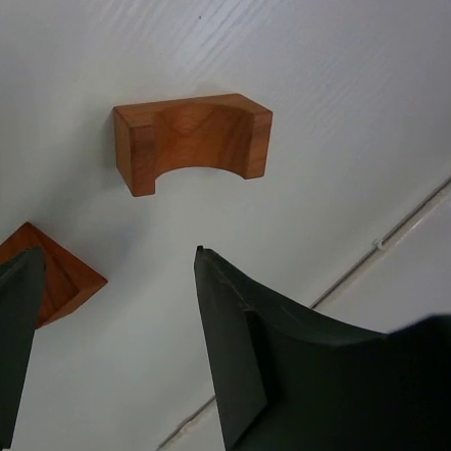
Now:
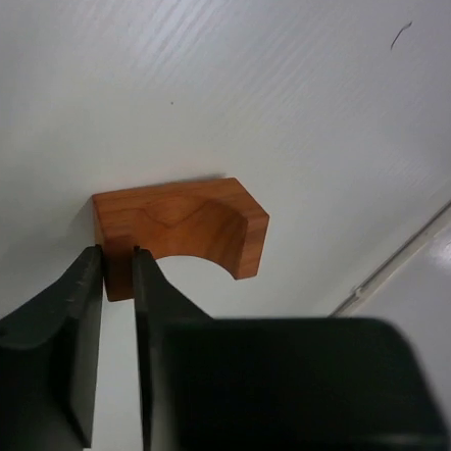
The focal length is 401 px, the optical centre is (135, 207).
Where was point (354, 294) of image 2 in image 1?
[376, 247]
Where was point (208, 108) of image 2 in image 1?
[221, 28]
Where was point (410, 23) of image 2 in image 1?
out of view
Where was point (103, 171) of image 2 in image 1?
[125, 84]
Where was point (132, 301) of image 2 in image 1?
[151, 225]
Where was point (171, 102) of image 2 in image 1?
[187, 19]
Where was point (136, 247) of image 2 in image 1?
[152, 144]
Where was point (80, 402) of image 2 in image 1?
on the gripper
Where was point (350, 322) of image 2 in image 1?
on the gripper
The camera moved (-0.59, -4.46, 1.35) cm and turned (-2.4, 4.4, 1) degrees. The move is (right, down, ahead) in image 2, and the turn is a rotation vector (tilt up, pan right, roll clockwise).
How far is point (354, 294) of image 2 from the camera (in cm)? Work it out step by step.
In image 1: (376, 247)
Lens distortion: small
With the camera's turn undone = (376, 247) rotated by (2.4, -4.4, -1) degrees = (336, 225)
Shift in y = 225 - 294 = -69 px
Pixels from centre = 225 - 207 = 18 px
Depth = (focal length * move down - pixels from centre * move ahead) / shift = (401 * (-4.46) - 18 * 1.35) / (-69) = (-1788.46 - 24.3) / (-69) = -1812.76 / (-69) = 26.3 cm
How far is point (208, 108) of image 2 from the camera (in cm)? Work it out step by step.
In image 1: (221, 28)
Lens distortion: small
With the camera's turn undone = (221, 28) rotated by (2.4, -4.4, -1) degrees = (187, 9)
Shift in y = 9 - 108 = -99 px
Pixels from centre = 9 - 207 = -198 px
Depth = (focal length * move down - pixels from centre * move ahead) / shift = (401 * (-4.46) - (-198) * 1.35) / (-99) = (-1788.46 - (-267.3)) / (-99) = -1521.16 / (-99) = 15.4 cm
